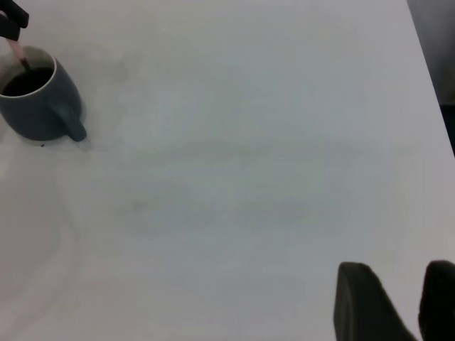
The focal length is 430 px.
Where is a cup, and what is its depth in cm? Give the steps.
Position in the image: (35, 107)
Edge pixels: (43, 50), (43, 141)
Apparent size = 141 − 50 = 91 px
Real size ≈ 11.1 cm
Distance from the camera = focal length × real size / apparent size = 430 × 11.1 / 91 = 52.5 cm
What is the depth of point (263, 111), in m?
0.587
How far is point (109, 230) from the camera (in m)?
0.498
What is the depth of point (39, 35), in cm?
64.8
